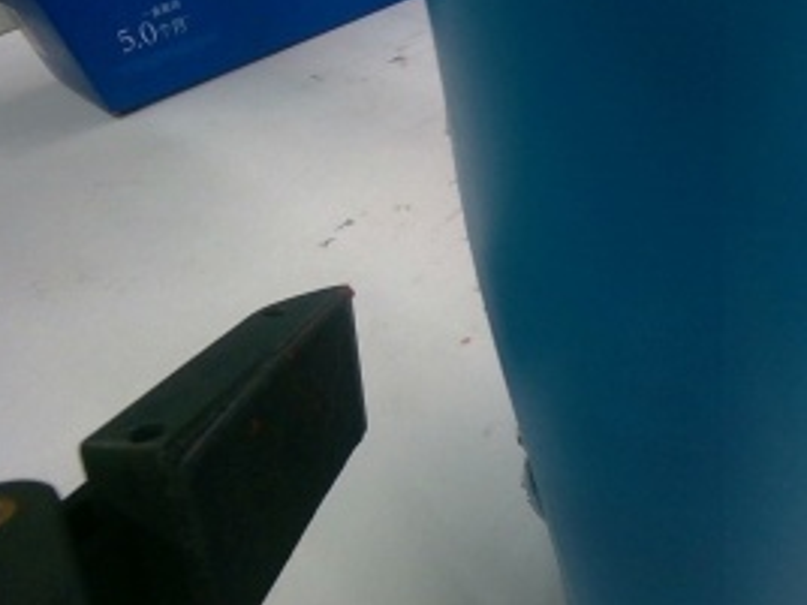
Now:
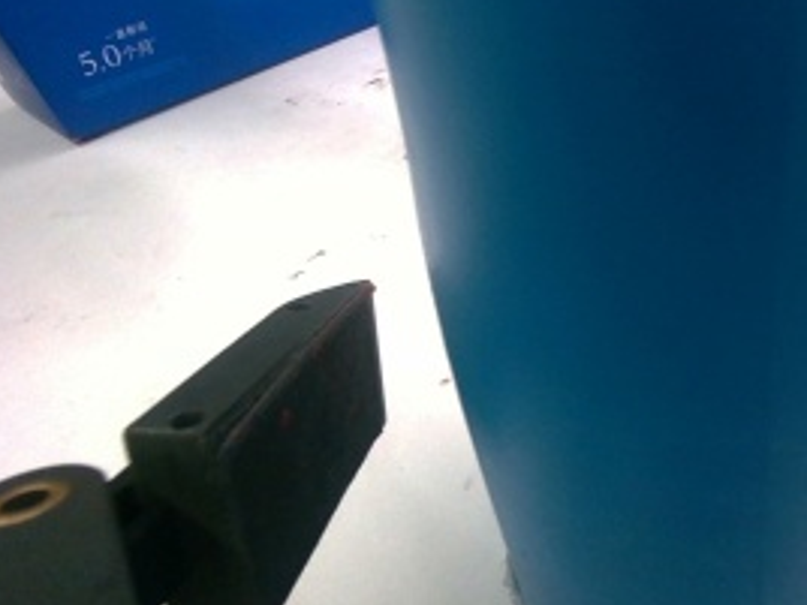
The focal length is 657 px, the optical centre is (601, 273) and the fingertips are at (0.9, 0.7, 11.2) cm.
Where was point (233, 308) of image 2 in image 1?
[268, 272]
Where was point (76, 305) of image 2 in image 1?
[125, 268]
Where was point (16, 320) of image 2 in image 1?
[71, 281]
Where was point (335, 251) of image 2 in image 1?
[363, 220]
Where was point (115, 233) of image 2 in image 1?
[156, 202]
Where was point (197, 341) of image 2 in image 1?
[236, 301]
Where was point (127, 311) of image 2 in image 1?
[172, 274]
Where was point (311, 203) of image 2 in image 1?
[337, 178]
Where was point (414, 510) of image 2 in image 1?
[441, 478]
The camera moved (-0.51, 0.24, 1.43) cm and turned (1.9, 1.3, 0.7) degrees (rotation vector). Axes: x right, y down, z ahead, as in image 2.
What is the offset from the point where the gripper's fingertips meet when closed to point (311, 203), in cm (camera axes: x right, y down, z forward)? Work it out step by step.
Same point in image 1: (337, 178)
Lens distortion: small, but the shift is too small to rely on once the turn is undone
Estimated depth ≈ 26.6 cm
Right of the camera = (x - centre x) · depth / focal length = (311 - 601) · 26.6 / 657 = -11.7 cm
Down from the camera = (y - centre y) · depth / focal length = (203 - 273) · 26.6 / 657 = -2.8 cm
From the fingertips = (right, down, depth) - fingertips = (-11.7, -2.8, 26.6) - (0.9, 0.7, 11.2) = (-12.6, -3.5, 15.4) cm
If I closed now, would that point be between the fingertips? no
